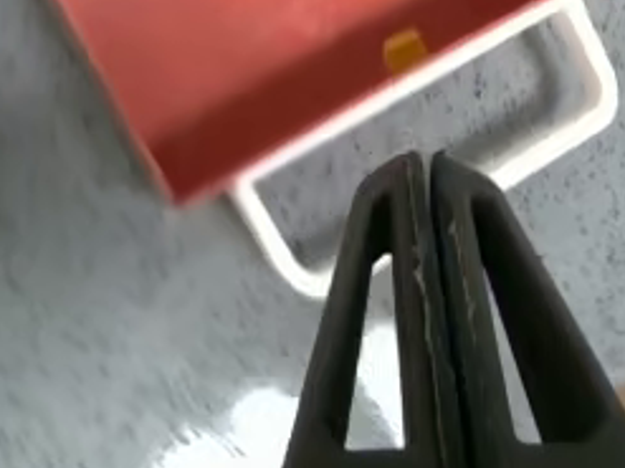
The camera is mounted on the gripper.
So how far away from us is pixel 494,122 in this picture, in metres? 0.329m
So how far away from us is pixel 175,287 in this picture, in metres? 0.300m
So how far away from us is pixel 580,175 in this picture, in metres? 0.338m
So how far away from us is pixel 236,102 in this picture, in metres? 0.303m
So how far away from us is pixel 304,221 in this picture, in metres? 0.311m
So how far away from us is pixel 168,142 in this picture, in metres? 0.297m
